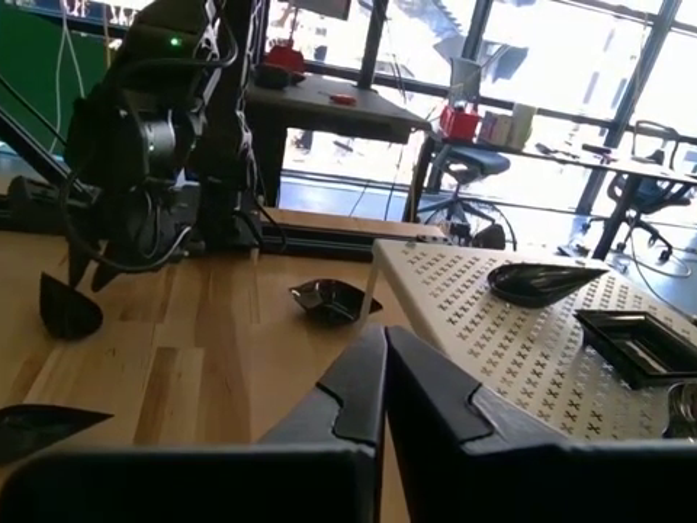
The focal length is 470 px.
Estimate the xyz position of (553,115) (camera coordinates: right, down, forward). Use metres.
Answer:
(1.586, -1.127, 3.628)

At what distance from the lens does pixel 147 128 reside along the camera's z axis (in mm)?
374

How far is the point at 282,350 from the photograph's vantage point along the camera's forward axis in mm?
481

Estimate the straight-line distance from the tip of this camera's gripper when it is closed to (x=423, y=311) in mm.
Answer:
192

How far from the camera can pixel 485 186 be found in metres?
3.595

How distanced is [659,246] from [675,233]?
2.058 feet

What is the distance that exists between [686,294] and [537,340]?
11.646 feet

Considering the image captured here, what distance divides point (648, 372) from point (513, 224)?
136.82 inches

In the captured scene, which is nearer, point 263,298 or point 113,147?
point 113,147

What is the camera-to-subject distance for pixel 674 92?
366.2 centimetres

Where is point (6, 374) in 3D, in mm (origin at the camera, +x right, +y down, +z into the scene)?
(-282, 93, 380)

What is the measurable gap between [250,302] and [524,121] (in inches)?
85.48

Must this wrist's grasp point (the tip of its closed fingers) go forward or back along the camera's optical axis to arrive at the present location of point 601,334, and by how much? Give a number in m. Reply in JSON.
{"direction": "forward", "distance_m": 0.174}

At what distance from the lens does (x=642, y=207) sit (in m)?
3.304

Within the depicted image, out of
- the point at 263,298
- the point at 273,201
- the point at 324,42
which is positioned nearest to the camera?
the point at 263,298

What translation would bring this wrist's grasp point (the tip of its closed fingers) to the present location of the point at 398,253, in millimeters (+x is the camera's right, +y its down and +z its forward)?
(29, -25, 258)

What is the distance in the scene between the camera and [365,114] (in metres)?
1.081

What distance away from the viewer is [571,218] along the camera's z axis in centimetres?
373.2

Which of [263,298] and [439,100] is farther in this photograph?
[439,100]

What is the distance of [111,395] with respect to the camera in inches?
15.14

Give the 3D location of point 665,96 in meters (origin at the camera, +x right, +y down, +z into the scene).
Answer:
(2.486, -1.292, 3.669)

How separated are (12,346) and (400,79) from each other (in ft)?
10.959

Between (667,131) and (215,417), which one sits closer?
(215,417)

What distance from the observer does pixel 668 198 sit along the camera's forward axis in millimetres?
3325

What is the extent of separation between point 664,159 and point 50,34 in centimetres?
441.1

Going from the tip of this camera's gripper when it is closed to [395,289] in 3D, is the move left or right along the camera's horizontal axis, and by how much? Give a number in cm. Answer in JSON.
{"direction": "right", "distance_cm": 2.4}

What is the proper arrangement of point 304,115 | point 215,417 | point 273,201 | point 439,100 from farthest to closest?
point 439,100
point 273,201
point 304,115
point 215,417
